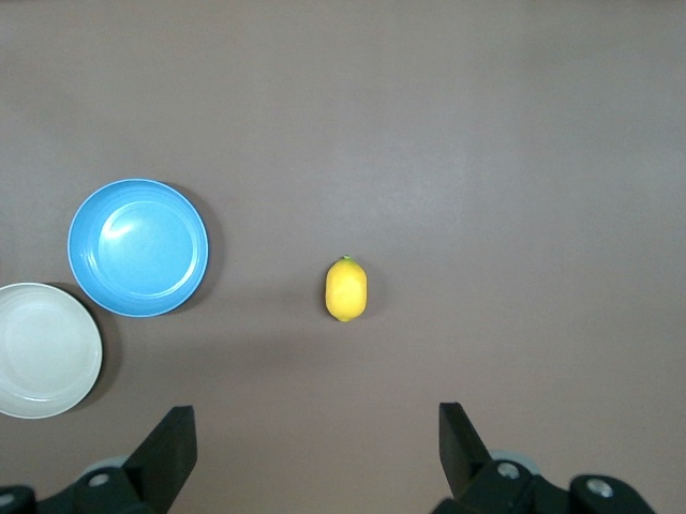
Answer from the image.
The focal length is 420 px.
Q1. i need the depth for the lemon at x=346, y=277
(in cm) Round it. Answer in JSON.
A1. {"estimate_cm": 57}

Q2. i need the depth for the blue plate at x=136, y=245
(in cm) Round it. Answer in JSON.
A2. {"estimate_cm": 60}

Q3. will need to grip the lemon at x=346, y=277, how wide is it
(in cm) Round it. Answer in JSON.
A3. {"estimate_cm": 5}

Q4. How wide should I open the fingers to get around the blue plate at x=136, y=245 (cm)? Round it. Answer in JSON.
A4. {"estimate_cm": 20}

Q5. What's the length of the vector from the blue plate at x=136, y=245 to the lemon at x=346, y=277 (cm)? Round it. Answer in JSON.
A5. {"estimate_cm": 31}

